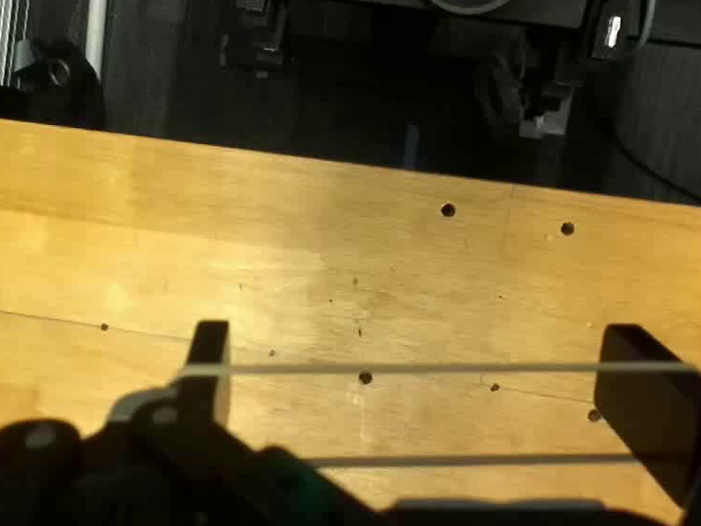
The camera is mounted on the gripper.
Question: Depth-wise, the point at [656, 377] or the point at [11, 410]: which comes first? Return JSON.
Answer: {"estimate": "point at [656, 377]"}

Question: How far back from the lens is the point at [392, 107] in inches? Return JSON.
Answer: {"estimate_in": 45.8}

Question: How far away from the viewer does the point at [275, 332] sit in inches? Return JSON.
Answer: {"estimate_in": 19.7}

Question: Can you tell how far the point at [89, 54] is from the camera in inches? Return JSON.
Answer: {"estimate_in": 46.2}

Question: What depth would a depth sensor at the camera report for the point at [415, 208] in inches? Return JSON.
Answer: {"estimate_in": 19.0}

